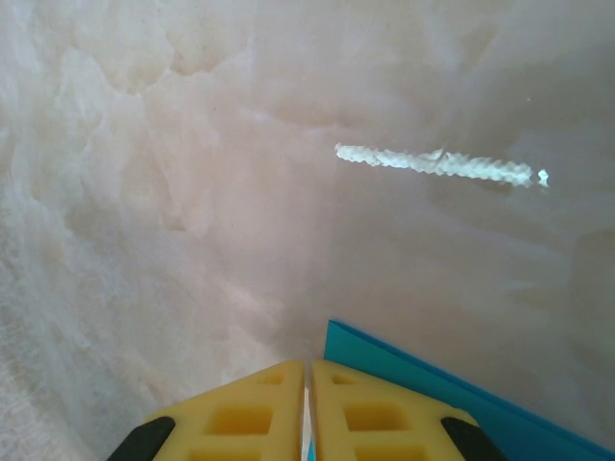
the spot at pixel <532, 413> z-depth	6 centimetres.
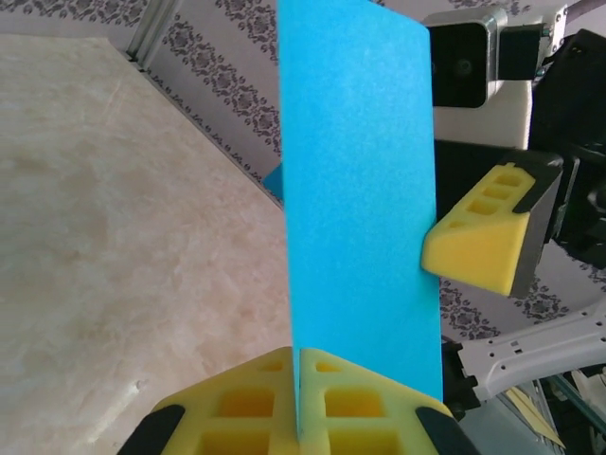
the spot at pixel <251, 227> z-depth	63 centimetres.
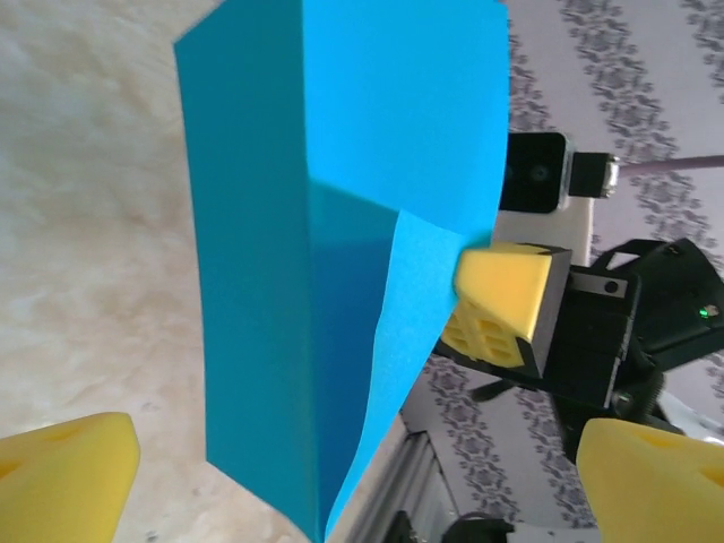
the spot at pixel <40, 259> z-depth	28 centimetres.
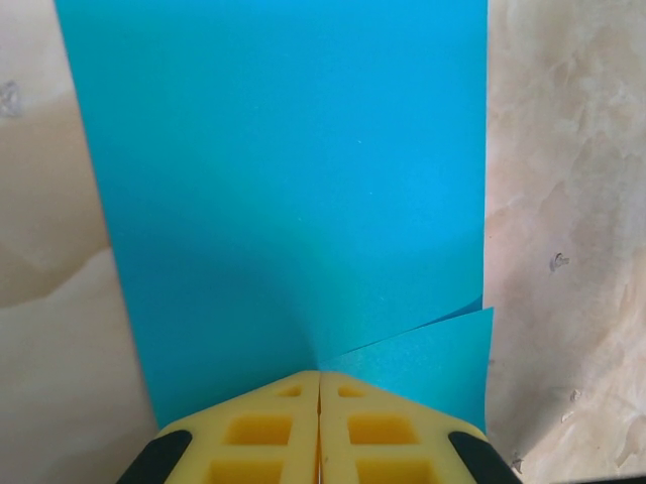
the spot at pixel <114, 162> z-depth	7 centimetres.
